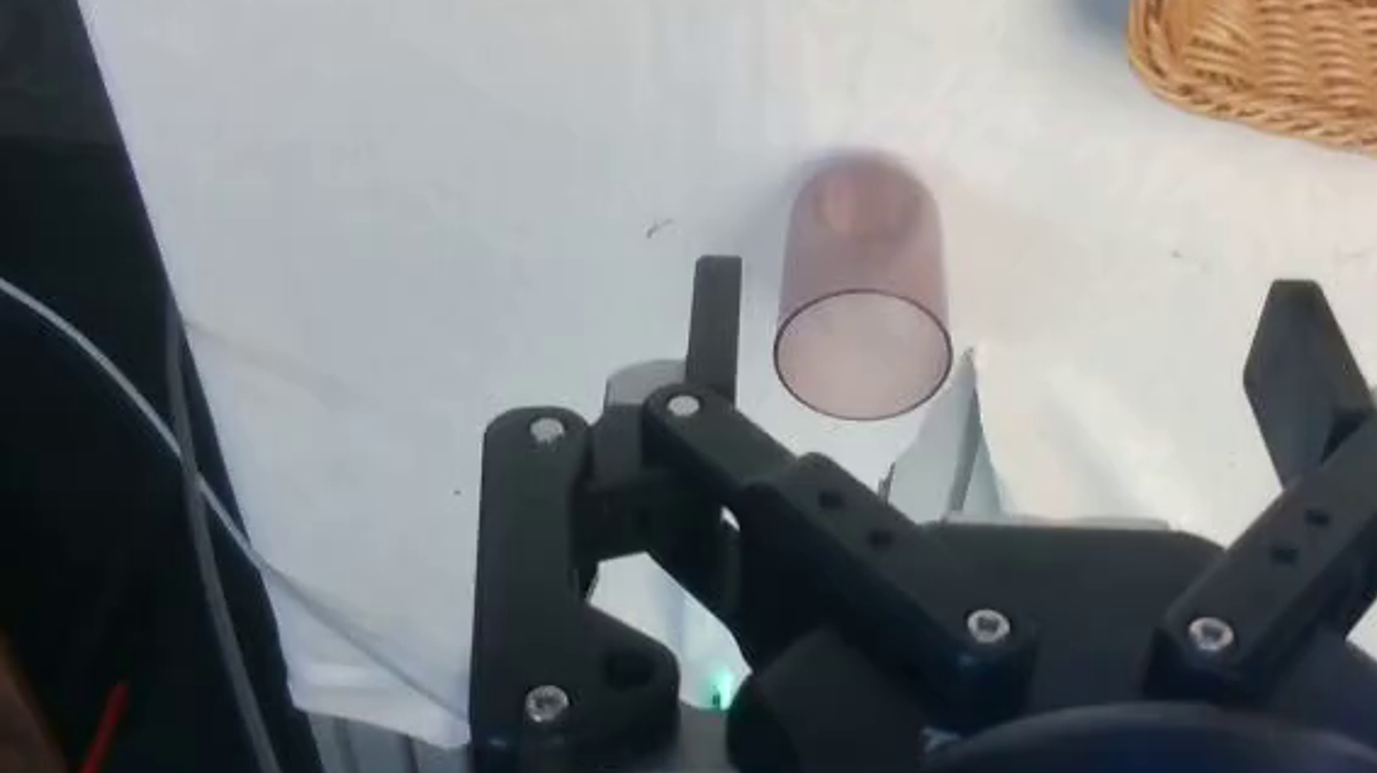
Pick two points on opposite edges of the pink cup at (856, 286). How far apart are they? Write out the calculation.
Actual size ≈ 6.3 cm
Edges: (782, 286), (945, 286)
Size in the image = 945 - 782 = 163 px
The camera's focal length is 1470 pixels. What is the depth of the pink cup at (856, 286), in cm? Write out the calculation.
Distance = focal length * actual size / size in the image = 1470 * 6.3 / 163 = 56.8 cm
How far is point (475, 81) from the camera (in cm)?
59.5
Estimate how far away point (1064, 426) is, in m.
0.724
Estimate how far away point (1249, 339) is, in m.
0.678
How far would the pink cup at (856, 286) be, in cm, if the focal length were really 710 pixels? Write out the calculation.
Distance = focal length * actual size / size in the image = 710 * 6.3 / 163 = 27.4 cm
